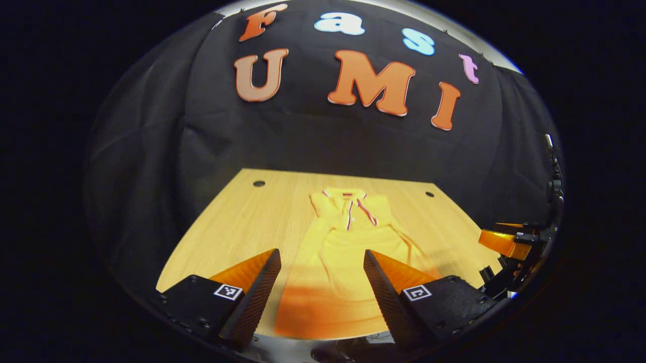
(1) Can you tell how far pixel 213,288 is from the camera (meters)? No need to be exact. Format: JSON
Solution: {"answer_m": 0.06}
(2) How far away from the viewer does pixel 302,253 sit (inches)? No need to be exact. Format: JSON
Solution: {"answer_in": 14}
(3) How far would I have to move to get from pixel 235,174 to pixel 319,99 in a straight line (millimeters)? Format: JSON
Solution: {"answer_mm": 586}
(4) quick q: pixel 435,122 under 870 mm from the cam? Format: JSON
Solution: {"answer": true}
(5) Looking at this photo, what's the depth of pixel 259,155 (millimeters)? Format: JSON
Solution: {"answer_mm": 733}
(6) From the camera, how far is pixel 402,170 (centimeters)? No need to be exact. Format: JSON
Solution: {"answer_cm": 74}
